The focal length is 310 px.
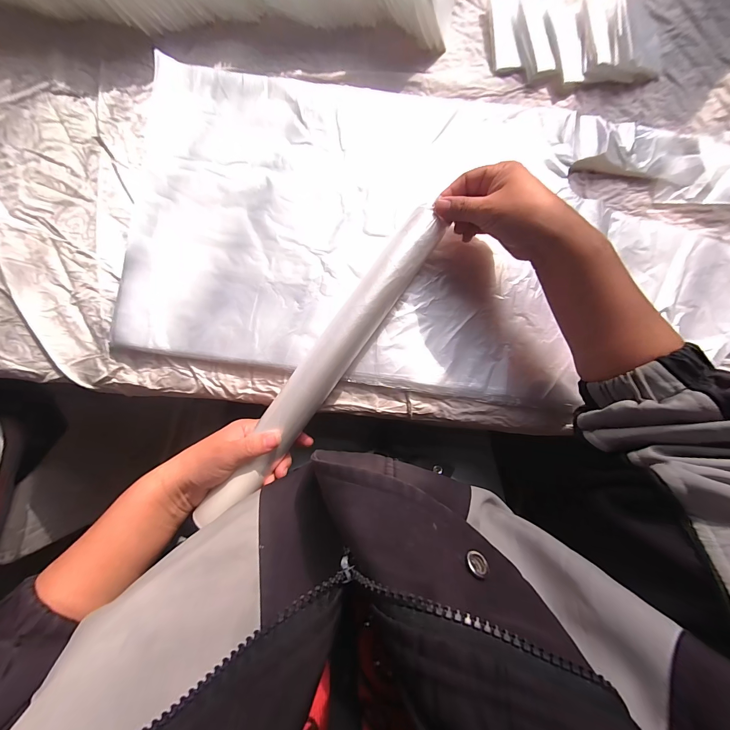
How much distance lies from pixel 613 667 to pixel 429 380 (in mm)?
224

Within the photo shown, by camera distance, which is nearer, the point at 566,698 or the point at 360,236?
the point at 566,698

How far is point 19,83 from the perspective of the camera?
0.34 m

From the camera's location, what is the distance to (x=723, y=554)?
16.2cm

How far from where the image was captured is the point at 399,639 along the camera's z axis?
0.380 feet

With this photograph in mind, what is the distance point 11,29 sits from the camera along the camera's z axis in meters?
0.34

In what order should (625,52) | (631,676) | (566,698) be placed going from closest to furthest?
1. (566,698)
2. (631,676)
3. (625,52)

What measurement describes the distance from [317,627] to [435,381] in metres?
0.24

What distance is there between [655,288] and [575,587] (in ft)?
1.03

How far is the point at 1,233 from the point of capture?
32.8 cm

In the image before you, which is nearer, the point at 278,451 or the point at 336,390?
the point at 278,451

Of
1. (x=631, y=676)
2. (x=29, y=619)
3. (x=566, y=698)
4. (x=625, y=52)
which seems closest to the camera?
(x=566, y=698)

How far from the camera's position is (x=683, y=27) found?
1.170 ft

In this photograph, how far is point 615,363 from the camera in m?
0.24

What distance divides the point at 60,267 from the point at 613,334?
52.4cm

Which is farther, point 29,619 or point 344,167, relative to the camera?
point 344,167

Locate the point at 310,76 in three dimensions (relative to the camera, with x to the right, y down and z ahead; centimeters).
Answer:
(-6.0, -31.8, 34.6)

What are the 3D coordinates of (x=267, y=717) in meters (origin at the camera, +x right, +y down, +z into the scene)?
(-0.033, 0.121, 0.107)

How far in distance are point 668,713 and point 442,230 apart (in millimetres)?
326

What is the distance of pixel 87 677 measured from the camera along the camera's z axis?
0.486 feet

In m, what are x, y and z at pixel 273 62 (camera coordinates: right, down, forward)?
(-0.102, -0.338, 0.351)

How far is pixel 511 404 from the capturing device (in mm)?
329

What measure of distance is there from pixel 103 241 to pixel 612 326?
18.88 inches
